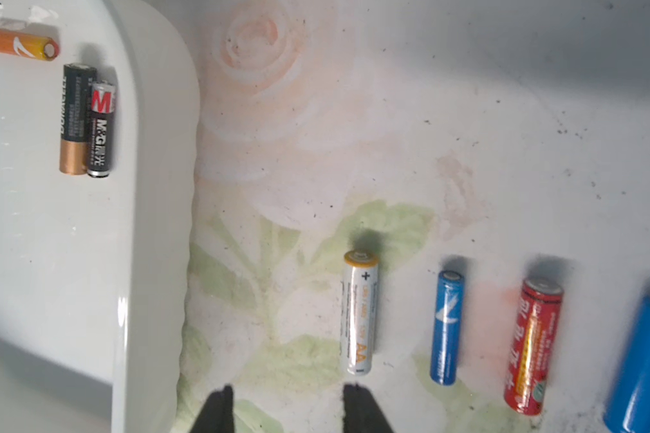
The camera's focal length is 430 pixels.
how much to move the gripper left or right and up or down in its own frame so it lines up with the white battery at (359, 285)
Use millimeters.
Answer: 33 millimeters right, 35 millimeters down
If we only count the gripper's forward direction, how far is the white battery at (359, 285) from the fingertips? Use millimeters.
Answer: 74 millimeters
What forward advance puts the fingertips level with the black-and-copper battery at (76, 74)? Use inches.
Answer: 5 inches
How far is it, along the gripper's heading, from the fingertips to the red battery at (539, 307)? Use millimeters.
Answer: 57 millimeters
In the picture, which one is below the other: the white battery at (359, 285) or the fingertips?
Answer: The fingertips
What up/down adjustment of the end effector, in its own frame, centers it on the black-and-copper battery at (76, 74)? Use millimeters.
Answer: 31 millimeters up
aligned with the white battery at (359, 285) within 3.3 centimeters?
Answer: No
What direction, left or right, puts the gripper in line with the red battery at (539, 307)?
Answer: Right
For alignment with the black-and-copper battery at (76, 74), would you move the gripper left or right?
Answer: Left
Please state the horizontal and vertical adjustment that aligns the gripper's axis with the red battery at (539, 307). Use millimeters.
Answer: 95 millimeters right, 29 millimeters down
